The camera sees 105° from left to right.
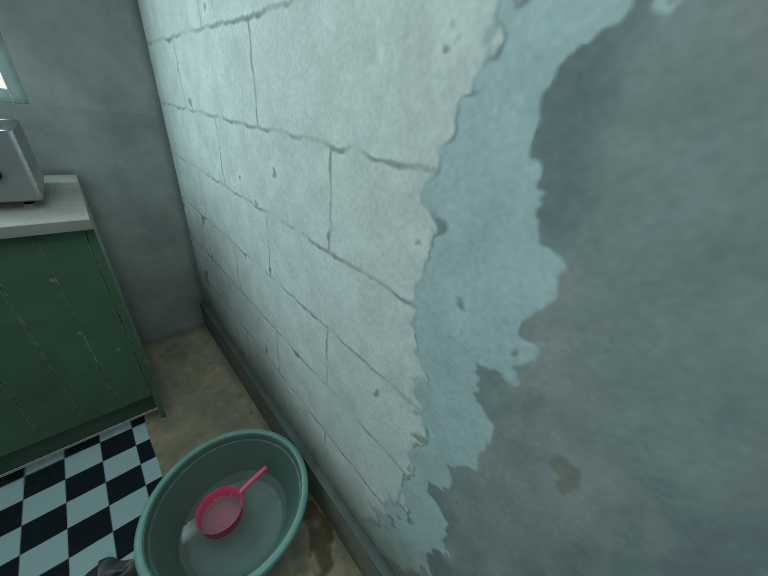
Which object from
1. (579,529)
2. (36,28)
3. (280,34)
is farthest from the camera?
(36,28)

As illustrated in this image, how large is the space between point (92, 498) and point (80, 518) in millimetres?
60

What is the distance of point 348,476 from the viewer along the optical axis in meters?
0.88

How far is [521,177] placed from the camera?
0.31 meters

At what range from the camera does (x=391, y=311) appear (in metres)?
0.52

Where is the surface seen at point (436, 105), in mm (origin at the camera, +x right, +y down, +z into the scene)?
(62, -217, 353)

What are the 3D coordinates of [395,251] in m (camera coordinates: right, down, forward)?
(0.018, -0.058, 0.471)

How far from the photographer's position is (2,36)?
0.97 meters

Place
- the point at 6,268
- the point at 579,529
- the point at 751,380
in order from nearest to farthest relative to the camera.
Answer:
the point at 751,380 → the point at 579,529 → the point at 6,268

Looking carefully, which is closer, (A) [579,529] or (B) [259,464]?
(A) [579,529]

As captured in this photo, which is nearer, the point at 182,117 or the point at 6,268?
the point at 6,268

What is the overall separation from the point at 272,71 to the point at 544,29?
1.735 feet

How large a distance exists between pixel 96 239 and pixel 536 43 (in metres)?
1.20

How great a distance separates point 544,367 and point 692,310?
142 millimetres

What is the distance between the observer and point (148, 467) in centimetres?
113.1

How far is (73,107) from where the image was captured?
113.2cm

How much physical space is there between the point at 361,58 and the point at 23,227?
0.98 metres

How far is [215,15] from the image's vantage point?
2.292 feet

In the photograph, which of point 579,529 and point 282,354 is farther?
point 282,354

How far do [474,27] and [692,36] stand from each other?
179 mm

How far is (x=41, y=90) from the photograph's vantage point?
3.496 ft

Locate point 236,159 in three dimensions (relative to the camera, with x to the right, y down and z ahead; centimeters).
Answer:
(-41.9, -36.5, 84.3)

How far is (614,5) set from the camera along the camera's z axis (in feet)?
0.74
